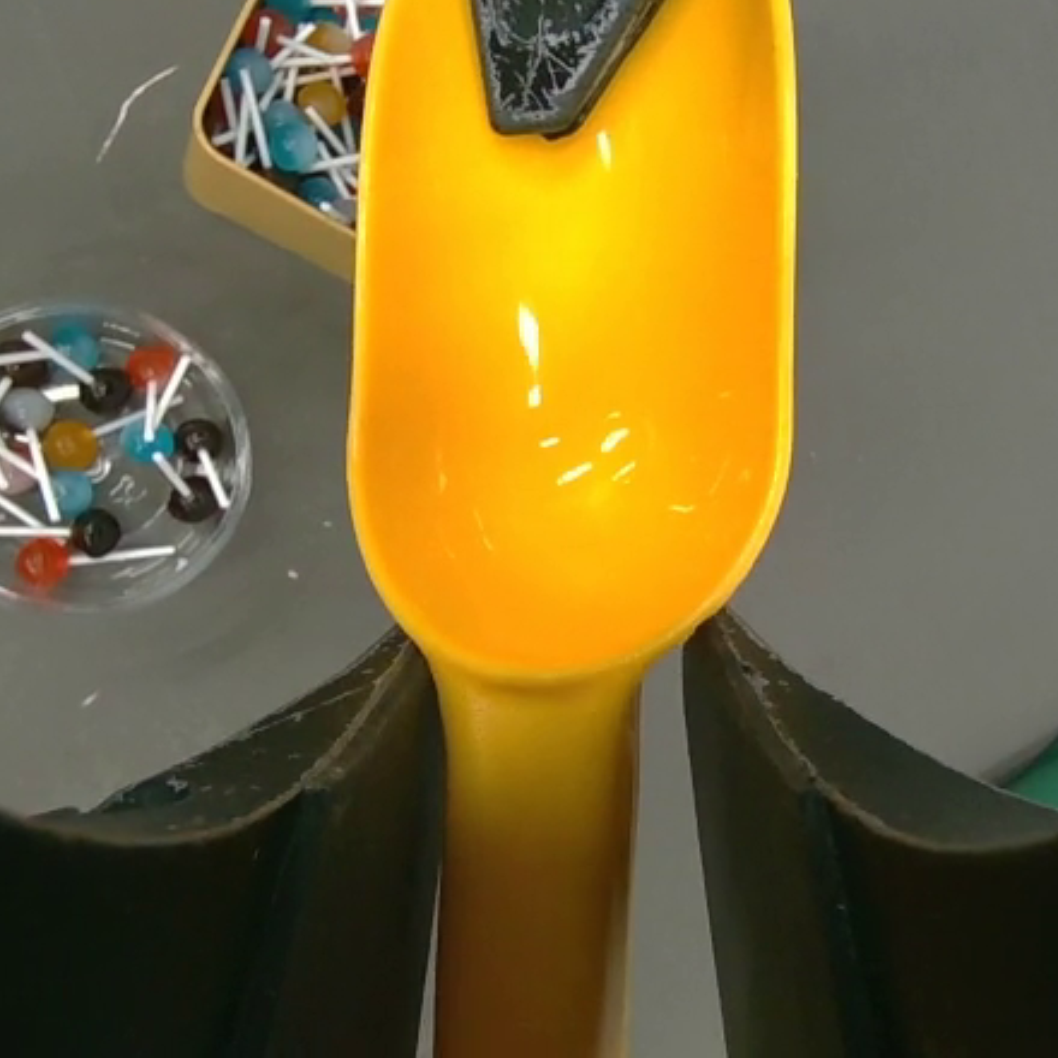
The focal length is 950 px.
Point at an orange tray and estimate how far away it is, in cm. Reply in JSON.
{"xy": [248, 191], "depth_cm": 28.0}
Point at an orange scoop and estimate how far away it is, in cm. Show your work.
Location: (563, 388)
Endpoints: (349, 478), (787, 482)
Size in the image = √((787 - 349)² + (482 - 478)²) = 438 px
Physical size ≈ 5.7 cm
Distance = focal length · physical size / size in the image = 950 · 5.7 / 438 = 12.4 cm
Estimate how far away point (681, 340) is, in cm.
12.6
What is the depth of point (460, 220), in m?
0.136
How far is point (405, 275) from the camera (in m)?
0.132
